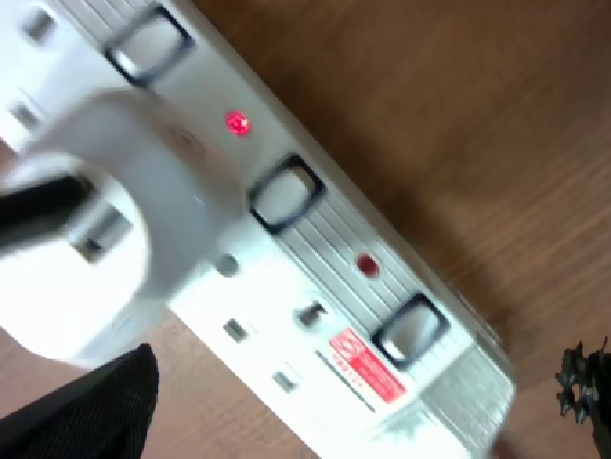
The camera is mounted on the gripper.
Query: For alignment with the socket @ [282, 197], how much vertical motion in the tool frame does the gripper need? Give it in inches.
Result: 0.9 inches up.
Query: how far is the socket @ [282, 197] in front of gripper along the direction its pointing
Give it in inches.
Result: 1.7 inches.
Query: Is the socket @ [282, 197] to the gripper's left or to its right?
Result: Left.
